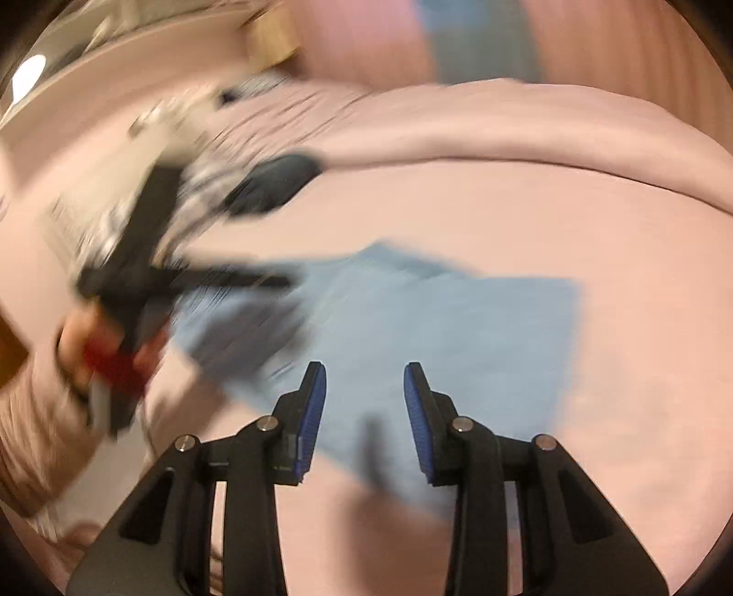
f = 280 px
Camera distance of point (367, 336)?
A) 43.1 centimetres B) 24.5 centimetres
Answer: B)
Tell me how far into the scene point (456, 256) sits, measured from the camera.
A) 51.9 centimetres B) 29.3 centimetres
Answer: B)
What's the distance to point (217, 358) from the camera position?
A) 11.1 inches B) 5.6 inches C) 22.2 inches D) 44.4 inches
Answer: A)
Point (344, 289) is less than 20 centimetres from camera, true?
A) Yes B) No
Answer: B)
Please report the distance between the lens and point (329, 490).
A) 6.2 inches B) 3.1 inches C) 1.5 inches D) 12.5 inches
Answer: A)
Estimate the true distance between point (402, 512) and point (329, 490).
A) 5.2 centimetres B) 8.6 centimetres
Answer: A)
